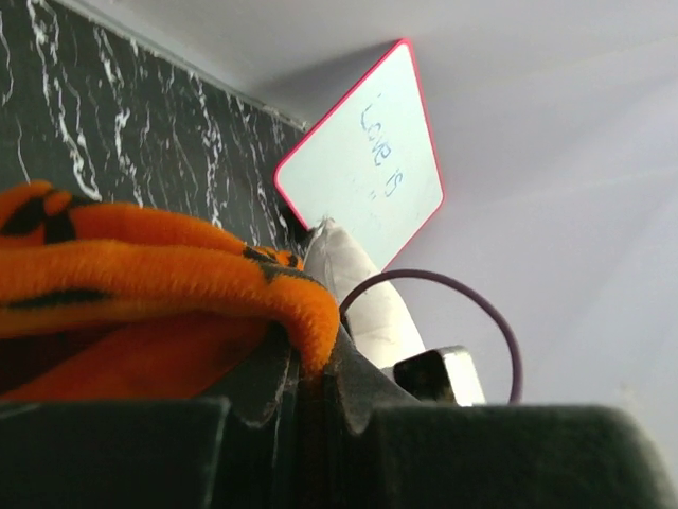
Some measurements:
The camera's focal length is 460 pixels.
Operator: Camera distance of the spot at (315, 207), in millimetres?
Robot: The range from the camera to the spot at (315, 207) is 720 mm.
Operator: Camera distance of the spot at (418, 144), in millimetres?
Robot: The range from the camera to the spot at (418, 144) is 840 mm.
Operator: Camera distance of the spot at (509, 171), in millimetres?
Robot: The range from the camera to the spot at (509, 171) is 980 mm.
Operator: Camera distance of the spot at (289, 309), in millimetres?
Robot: The range from the camera to the spot at (289, 309) is 104 mm.
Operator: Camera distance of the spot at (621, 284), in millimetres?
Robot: The range from the camera to the spot at (621, 284) is 940 mm.
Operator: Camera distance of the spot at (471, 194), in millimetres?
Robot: The range from the camera to the spot at (471, 194) is 997 mm.
